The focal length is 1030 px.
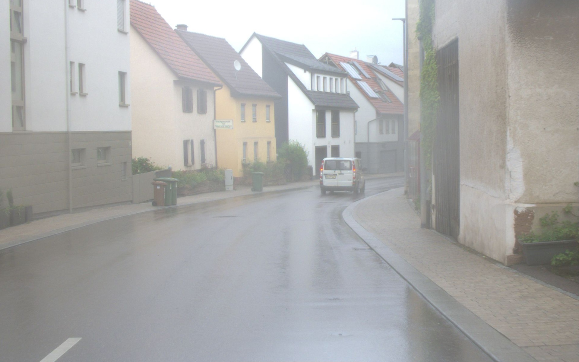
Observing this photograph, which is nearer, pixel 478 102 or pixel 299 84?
pixel 478 102

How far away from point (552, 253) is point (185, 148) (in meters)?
37.6

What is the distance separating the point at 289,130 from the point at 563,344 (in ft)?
232

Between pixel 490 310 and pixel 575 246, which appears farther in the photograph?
pixel 575 246

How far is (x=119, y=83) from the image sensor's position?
1506 inches

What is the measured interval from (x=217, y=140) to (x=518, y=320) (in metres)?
47.2

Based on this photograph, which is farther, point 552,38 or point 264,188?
point 264,188

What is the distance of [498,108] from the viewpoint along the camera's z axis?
52.6 ft

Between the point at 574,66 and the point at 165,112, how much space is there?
123 ft

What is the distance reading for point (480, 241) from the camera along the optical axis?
18.0 meters

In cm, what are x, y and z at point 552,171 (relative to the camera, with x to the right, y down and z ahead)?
(373, -9, 1458)

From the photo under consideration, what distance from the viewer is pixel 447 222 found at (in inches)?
886

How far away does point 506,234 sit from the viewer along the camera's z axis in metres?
15.4

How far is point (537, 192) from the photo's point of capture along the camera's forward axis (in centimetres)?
1460

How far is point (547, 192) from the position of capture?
14602 millimetres

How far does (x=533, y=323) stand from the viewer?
9.75 meters

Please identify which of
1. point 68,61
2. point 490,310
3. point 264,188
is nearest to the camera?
point 490,310

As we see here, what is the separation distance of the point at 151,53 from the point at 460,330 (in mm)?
42449

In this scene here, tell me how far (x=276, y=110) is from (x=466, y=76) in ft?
163

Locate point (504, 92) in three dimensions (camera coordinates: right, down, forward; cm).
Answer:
(322, -124, 1533)

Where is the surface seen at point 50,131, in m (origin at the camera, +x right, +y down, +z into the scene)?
(-7.09, -1.34, 30.85)

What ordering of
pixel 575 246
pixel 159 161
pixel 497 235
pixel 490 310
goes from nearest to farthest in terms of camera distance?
1. pixel 490 310
2. pixel 575 246
3. pixel 497 235
4. pixel 159 161

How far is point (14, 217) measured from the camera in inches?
1054
